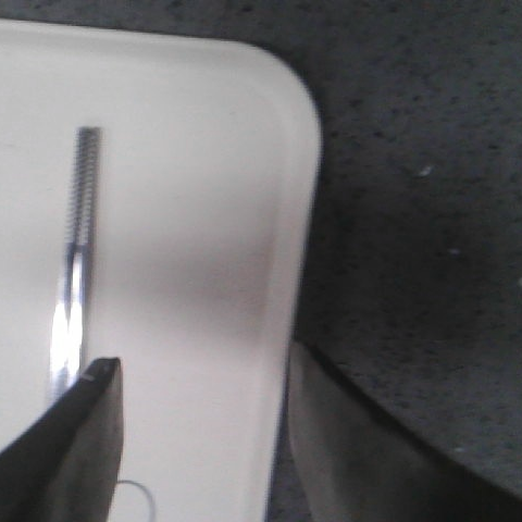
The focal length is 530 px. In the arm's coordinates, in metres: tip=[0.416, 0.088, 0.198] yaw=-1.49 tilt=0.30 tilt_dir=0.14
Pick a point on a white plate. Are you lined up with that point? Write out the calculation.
White plate: pixel (207, 122)
Going straight down, the gripper lands at: (215, 322)
Offset right in the picture ≈ 0.000 m
Offset up in the picture ≈ 0.071 m
Picture right, in the arm's axes = (cos(yaw), sin(yaw)) = (cos(-1.49), sin(-1.49)) = (0.081, -0.997)
Picture up, in the arm's axes = (-sin(yaw), cos(yaw)) = (0.997, 0.081)
Move = offset right × picture right + offset up × picture up = 0.000 × (0.081, -0.997) + 0.071 × (0.997, 0.081) = (0.071, 0.006) m
Goal = tip + move = (0.416, 0.088) + (0.071, 0.006) = (0.487, 0.094) m
Distance to move = √(0.071² + 0.006²) = 0.071 m
Lined up (within 0.02 m)? 0.071 ≥ 0.02, so no
